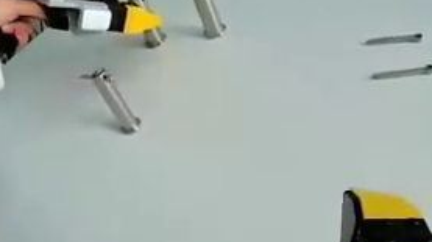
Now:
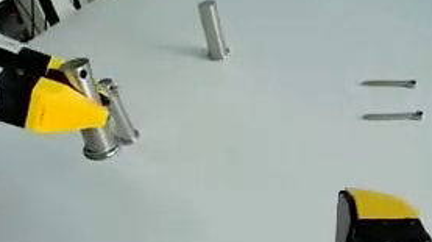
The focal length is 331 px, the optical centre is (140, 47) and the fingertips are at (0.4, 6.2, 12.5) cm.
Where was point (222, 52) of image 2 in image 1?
[218, 29]
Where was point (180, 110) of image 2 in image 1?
[179, 92]
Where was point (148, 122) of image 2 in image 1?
[148, 110]
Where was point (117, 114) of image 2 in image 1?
[115, 103]
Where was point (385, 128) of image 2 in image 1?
[393, 87]
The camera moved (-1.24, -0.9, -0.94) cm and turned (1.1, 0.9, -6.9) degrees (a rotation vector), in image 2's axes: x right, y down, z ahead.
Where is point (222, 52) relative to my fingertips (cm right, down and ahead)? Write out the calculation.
In image 1: (218, 29)
Lens distortion: small
Without the rotation = (218, 29) rotated by (-1.1, -0.9, 6.9) degrees = (214, 45)
Shift in x = 214 − 222 = -8 px, too small to triangulate
Depth ≈ 35.5 cm
Right of the camera = (x − centre x) × depth / focal length = (222 − 140) × 35.5 / 331 = 8.8 cm
Down from the camera = (y − centre y) × depth / focal length = (52 − 47) × 35.5 / 331 = 0.5 cm
Offset = (right, down, depth) − fingertips = (8.8, 0.5, 35.5) − (0.4, 6.2, 12.5) = (8.4, -5.7, 23.0) cm
If I closed now, would that point be between the fingertips? no
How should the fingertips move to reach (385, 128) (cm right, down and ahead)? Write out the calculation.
In image 1: (393, 87)
Lens distortion: too large to triangulate
Depth ≈ 19.4 cm
Right of the camera ≈ 18.4 cm
Down from the camera ≈ 6.0 cm
Offset = (right, down, depth) − fingertips = (18.4, 6.0, 19.4) − (0.4, 6.2, 12.5) = (18.0, -0.2, 6.9) cm
If I closed now, would that point be between the fingertips? no
